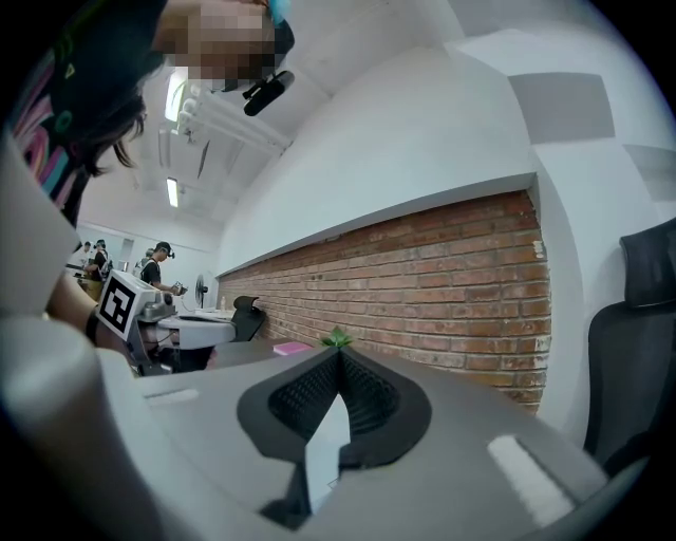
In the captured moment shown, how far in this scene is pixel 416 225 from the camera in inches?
24.82

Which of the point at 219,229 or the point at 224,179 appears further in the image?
the point at 219,229

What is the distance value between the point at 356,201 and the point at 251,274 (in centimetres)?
179.4

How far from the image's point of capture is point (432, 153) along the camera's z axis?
0.480 m

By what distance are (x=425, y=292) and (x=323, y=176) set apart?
88.6cm

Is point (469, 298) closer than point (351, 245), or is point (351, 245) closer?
point (469, 298)

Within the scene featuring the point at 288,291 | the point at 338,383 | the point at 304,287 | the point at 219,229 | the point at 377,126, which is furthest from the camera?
the point at 219,229

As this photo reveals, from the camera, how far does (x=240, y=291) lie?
2226 mm

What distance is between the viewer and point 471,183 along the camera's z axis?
0.384 metres

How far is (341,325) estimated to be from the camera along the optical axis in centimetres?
80.7

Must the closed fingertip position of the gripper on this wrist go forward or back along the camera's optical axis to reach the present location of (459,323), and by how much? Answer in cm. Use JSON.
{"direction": "forward", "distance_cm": 35.3}

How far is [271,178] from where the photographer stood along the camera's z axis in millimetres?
1719

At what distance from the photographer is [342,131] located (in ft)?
2.971

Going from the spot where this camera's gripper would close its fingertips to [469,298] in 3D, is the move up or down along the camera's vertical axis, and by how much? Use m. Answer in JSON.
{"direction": "down", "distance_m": 0.052}

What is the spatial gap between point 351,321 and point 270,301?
0.955 meters

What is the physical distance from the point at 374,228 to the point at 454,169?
440mm

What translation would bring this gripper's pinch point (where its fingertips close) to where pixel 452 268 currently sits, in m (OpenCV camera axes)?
(0.417, -0.050, 0.404)

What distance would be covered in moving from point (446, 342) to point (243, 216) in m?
3.023

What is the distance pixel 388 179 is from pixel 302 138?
4.534 feet

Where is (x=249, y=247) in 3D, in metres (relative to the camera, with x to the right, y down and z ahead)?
(-1.076, -0.241, 1.713)

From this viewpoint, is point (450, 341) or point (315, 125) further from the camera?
point (315, 125)

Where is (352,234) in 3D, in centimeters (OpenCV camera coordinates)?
(6.4, -19.1, 86.9)

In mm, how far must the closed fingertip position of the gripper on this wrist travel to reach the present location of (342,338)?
530

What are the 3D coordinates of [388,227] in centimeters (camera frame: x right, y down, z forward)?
(22.5, -19.3, 72.3)

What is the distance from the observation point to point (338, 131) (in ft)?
3.096

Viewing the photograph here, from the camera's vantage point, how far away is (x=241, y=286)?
220.6 centimetres

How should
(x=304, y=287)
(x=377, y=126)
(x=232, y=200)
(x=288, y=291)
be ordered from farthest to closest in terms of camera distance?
(x=232, y=200) → (x=288, y=291) → (x=304, y=287) → (x=377, y=126)
